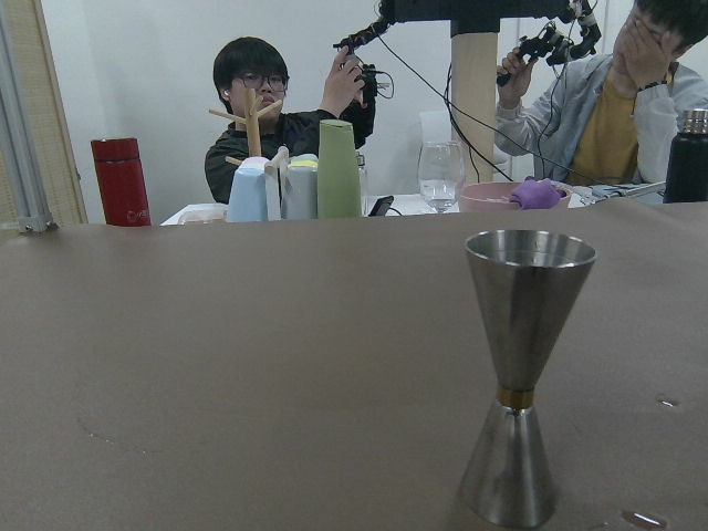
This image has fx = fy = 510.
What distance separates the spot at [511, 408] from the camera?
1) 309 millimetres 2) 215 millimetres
2
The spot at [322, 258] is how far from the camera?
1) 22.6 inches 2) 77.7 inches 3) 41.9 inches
1
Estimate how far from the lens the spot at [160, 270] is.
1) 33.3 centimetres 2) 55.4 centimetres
2
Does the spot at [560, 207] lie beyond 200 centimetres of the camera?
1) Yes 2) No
2
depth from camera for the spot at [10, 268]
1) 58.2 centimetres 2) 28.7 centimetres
1
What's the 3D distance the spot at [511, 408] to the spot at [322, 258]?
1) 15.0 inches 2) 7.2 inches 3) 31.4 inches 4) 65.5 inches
1
